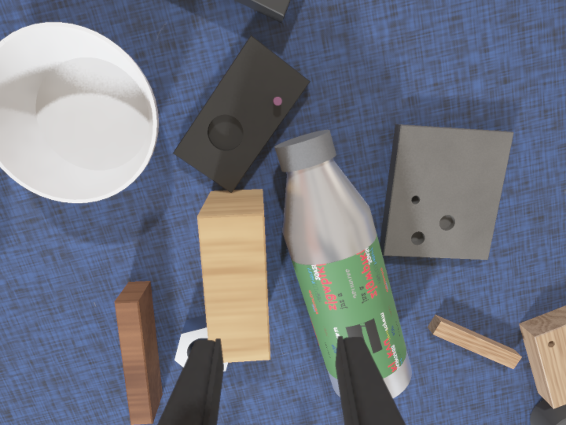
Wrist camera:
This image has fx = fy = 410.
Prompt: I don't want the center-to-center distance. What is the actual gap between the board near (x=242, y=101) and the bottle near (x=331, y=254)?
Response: Approximately 8 millimeters

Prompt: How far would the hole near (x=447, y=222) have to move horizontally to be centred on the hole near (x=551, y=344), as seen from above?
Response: Approximately 111 millimeters

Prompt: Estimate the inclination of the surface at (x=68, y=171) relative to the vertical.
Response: Approximately 25 deg

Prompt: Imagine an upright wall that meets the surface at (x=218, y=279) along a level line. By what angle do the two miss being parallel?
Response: Approximately 90 deg

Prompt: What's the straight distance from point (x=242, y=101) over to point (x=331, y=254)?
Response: Approximately 95 millimeters

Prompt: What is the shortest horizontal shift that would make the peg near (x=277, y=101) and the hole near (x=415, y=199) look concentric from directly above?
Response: Approximately 99 millimeters

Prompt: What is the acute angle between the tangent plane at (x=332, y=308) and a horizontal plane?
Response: Approximately 27 deg

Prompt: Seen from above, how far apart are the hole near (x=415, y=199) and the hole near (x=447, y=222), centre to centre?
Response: Approximately 25 millimeters

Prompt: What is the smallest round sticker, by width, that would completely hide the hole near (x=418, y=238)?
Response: Approximately 9 millimeters

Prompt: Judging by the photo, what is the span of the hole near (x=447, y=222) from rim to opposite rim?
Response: Approximately 10 millimeters

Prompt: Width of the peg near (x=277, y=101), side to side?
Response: Approximately 4 millimeters

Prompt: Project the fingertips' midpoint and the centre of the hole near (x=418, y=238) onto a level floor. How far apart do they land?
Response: Approximately 90 millimeters

